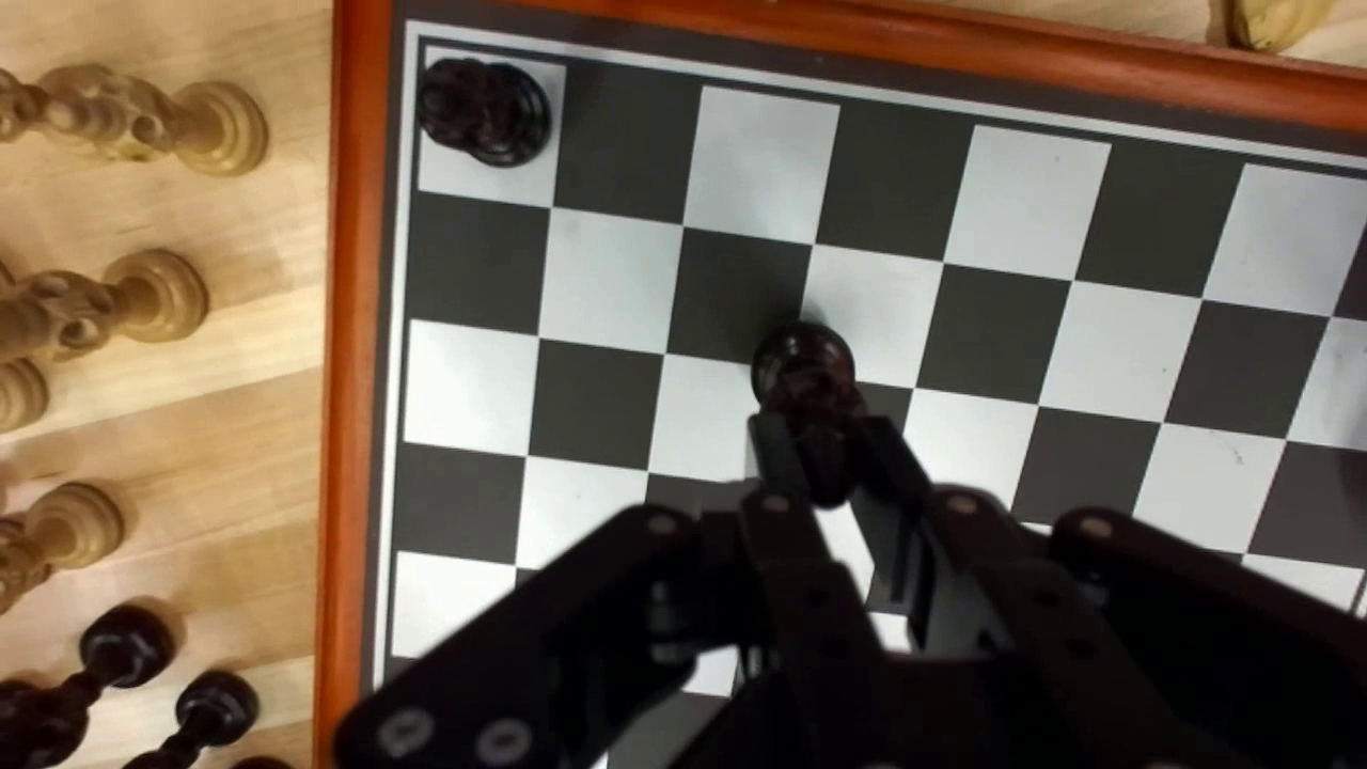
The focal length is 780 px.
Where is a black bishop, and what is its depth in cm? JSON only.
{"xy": [803, 370], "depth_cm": 19.4}
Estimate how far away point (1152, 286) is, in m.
0.236
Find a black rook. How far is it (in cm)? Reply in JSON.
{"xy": [486, 113], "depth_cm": 18.0}
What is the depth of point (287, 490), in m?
0.279
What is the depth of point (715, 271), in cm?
23.9
